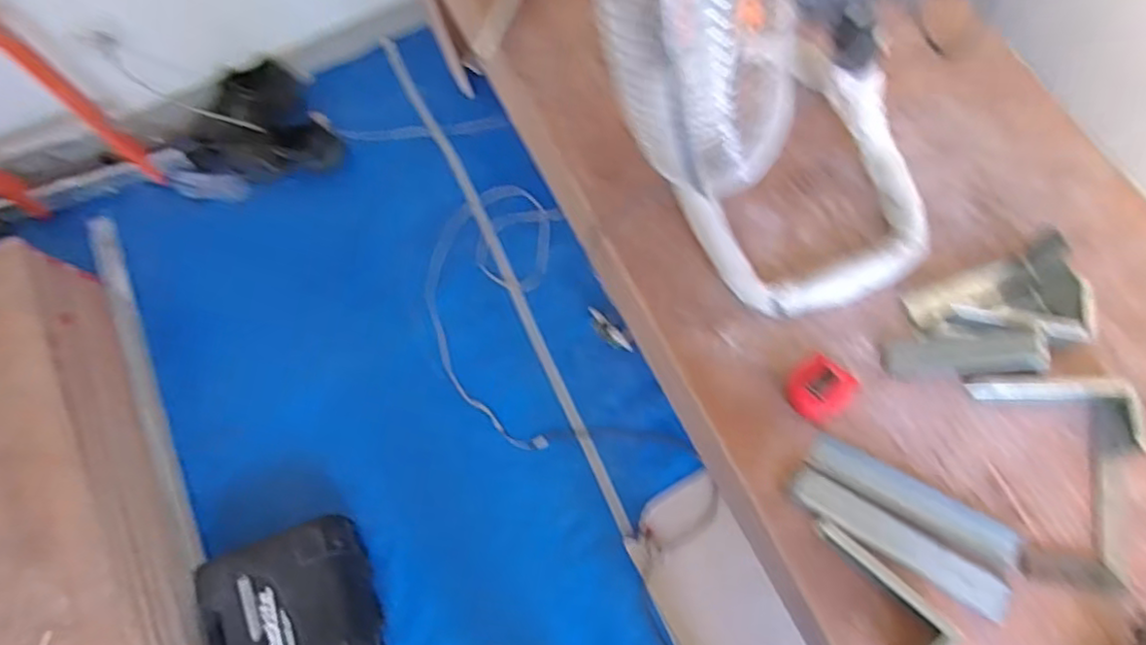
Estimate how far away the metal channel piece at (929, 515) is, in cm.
70.1
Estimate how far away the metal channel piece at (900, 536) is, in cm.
67.2
